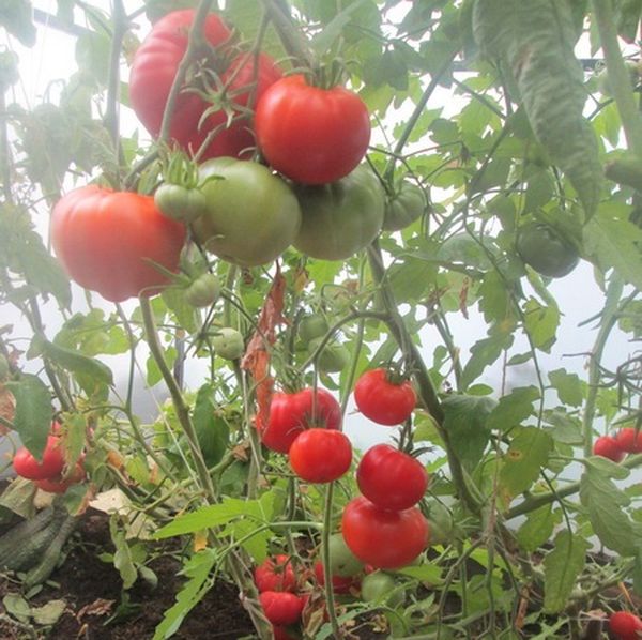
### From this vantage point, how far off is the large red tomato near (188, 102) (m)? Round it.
0.58

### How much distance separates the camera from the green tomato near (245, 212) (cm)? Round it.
55

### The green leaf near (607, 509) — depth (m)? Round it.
0.81

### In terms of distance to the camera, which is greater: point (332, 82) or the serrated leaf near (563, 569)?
serrated leaf near (563, 569)

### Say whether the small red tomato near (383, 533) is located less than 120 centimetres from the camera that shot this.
yep

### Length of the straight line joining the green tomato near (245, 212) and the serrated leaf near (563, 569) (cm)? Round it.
52

